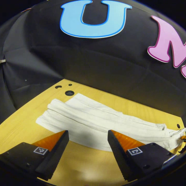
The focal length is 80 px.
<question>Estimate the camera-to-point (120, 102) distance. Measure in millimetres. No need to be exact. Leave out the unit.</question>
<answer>475</answer>
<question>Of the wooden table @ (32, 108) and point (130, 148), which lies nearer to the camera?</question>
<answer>point (130, 148)</answer>
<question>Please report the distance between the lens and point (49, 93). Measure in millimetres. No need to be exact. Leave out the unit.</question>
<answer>431</answer>
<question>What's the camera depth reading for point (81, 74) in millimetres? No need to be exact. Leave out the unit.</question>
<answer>483</answer>
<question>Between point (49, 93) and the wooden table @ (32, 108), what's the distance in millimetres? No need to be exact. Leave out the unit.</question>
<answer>155</answer>
